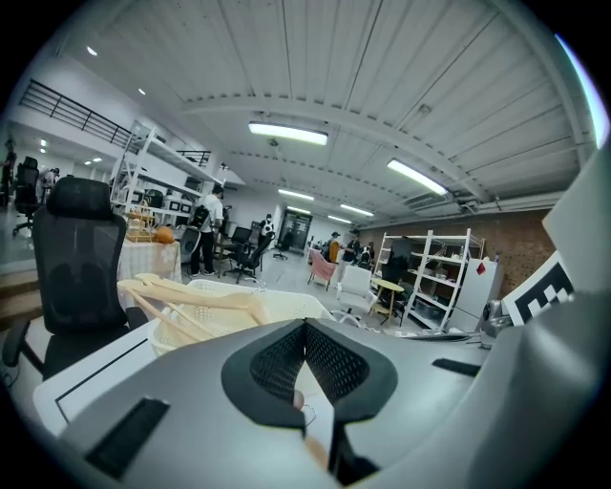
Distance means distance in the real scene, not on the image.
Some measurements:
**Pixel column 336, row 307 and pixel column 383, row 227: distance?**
12.4 ft.

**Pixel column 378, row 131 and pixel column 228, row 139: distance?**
10.3 ft.

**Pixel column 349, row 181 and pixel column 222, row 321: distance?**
13.2 ft.

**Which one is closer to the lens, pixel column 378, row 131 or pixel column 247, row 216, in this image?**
Pixel column 378, row 131.

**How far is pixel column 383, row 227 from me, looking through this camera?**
16.4 ft.

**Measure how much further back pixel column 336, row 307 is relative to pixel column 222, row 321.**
7.6 ft.

